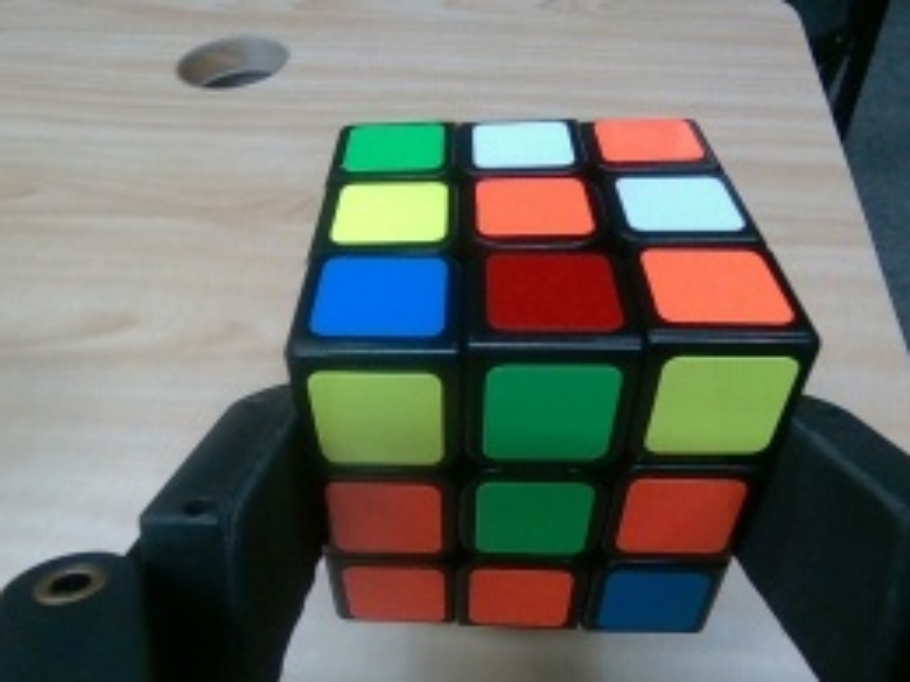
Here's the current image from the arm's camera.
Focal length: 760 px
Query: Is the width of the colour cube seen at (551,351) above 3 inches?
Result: no
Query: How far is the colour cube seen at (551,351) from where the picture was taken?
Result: 7.7 centimeters
